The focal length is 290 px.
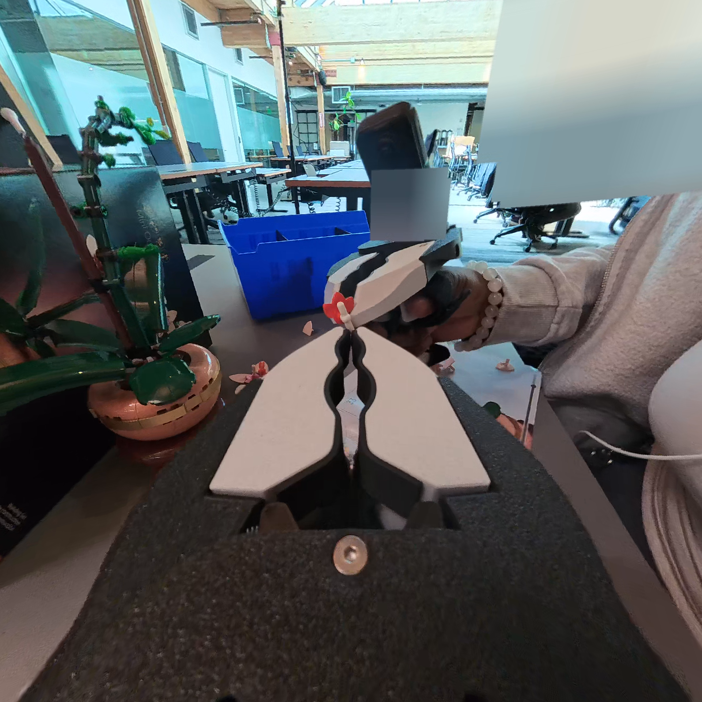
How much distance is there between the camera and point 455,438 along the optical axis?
75mm

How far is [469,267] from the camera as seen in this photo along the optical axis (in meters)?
0.254

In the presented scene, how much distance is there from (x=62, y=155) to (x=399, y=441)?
3604 millimetres

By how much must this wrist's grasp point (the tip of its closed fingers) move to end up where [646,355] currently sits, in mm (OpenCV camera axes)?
(241, 12, 97)

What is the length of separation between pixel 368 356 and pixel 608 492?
0.310m

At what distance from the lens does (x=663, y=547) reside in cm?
20.6

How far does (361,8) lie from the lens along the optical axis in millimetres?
4591

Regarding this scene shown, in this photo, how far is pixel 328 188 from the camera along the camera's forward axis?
1.740m

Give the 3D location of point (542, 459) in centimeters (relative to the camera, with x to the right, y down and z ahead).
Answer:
(15.0, 8.5, 23.1)

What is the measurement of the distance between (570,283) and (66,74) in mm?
6007

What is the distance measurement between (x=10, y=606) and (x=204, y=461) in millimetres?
203

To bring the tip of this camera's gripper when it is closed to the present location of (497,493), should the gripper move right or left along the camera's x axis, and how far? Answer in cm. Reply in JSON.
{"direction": "right", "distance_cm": 3.1}

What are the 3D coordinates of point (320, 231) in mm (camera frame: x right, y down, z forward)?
(-59, -234, 576)

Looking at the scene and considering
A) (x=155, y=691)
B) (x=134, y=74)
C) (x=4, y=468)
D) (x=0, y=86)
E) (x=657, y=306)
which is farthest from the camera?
(x=134, y=74)

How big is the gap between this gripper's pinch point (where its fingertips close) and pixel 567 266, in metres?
0.254

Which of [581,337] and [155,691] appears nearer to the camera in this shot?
[155,691]

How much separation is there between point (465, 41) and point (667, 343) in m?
6.948

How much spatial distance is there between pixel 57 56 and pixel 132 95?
0.845 m

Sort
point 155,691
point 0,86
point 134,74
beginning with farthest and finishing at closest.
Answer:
point 134,74 → point 0,86 → point 155,691

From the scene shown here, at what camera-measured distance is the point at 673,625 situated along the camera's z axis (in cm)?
14.9

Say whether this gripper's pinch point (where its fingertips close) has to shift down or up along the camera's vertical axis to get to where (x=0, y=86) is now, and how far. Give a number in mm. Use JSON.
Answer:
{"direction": "up", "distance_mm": 224}

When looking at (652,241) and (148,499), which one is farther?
(652,241)

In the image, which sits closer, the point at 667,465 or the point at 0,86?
the point at 667,465

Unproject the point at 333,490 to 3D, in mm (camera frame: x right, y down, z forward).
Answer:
(-4, 36, 76)

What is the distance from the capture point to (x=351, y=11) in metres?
4.619

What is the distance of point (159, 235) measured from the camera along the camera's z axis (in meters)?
0.273

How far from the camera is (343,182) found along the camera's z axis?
162.2cm
